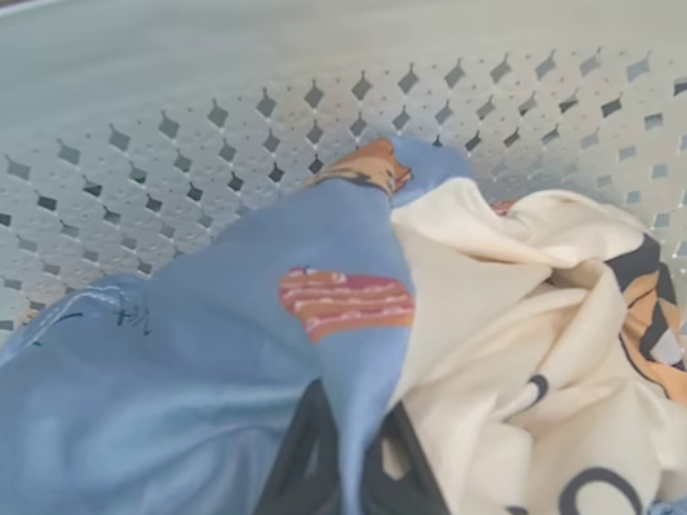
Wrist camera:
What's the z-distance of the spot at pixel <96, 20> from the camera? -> About 10.2 centimeters.
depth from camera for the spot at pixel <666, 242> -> Somewhere near 17.5 centimeters.
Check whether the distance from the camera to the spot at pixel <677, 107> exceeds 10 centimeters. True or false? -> True
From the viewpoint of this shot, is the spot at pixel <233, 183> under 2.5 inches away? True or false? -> False
